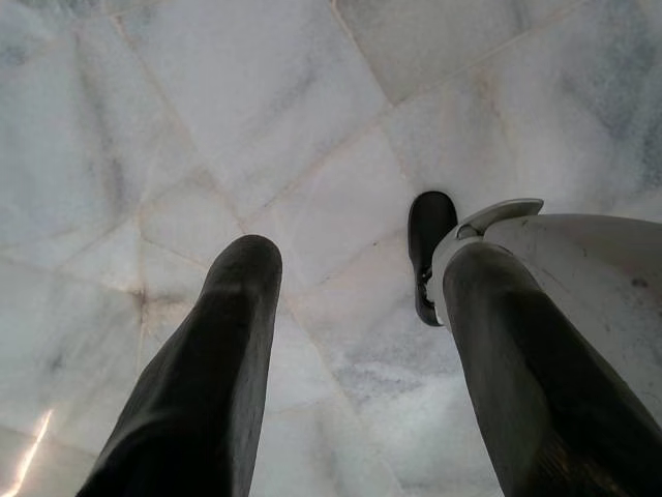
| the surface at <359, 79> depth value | 602 mm |
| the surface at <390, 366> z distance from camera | 651 mm |
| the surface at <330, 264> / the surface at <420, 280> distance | 137 mm |
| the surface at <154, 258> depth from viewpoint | 685 mm |
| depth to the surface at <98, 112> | 666 mm |
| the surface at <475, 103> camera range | 586 mm |
